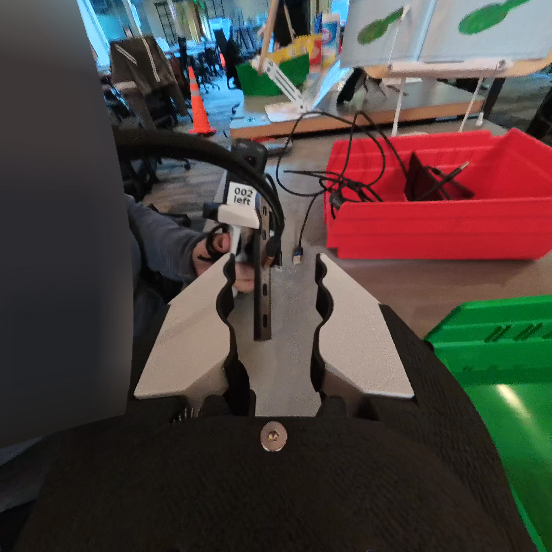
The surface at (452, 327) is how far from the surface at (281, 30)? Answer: roughly 2391 millimetres
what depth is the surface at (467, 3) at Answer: roughly 403 millimetres
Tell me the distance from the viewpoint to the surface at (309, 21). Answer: roughly 2032 millimetres
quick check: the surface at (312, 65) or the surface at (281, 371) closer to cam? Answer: the surface at (281, 371)
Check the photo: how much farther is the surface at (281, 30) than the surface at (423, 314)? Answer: roughly 1420 millimetres
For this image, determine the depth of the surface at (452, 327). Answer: roughly 186 millimetres
